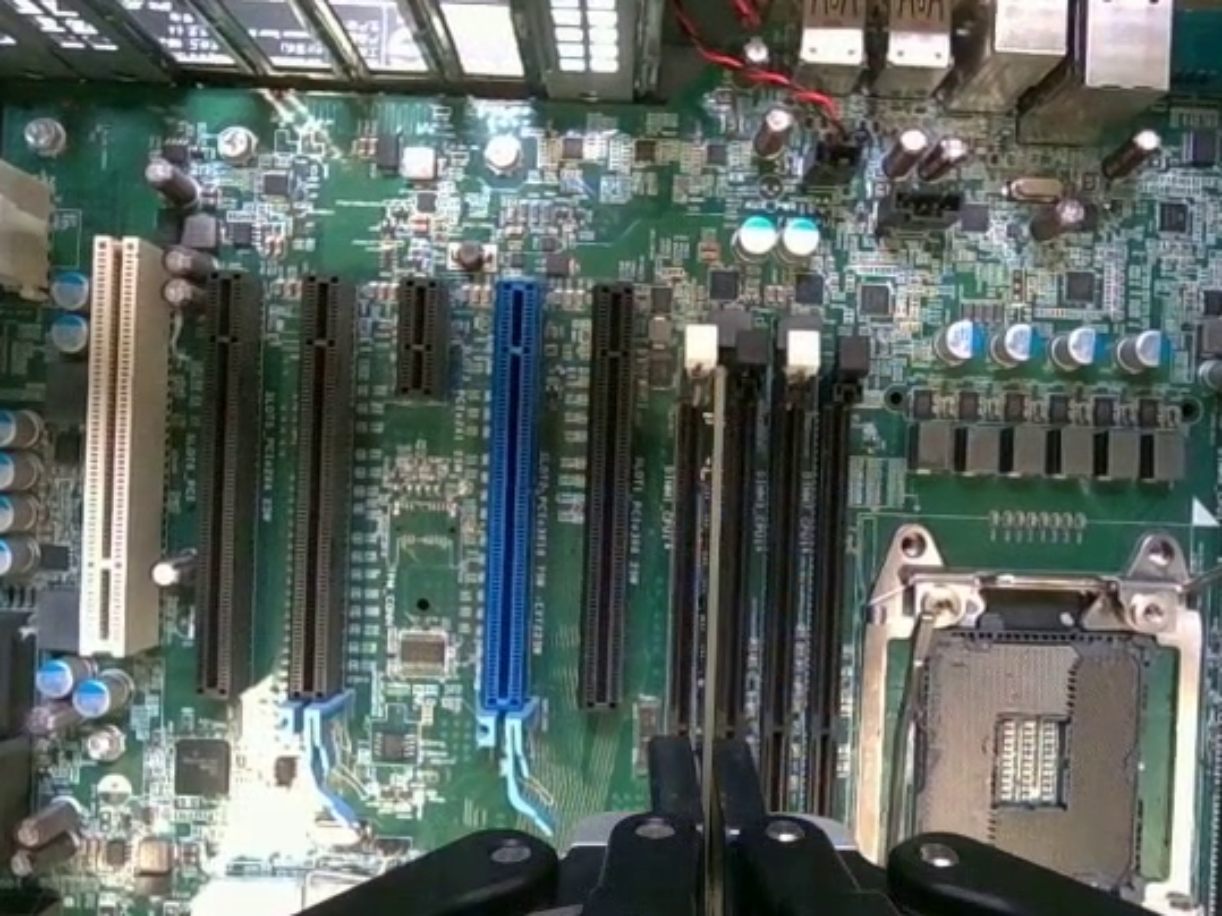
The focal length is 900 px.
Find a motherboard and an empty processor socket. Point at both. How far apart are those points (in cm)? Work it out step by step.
Motherboard: pixel (431, 624), depth ~ 19.6 cm
Empty processor socket: pixel (1030, 735), depth ~ 19.6 cm
Gap across the image ~ 13.4 cm
Depth gap = 19.6 - 19.6 = 0.0 cm
Total distance = sqrt(gap across the image**2 + depth gap**2) = sqrt(13.4**2 + 0.0**2) = 13.4 cm
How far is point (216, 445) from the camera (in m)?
0.187
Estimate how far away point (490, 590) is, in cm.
18.7
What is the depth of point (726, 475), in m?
0.192
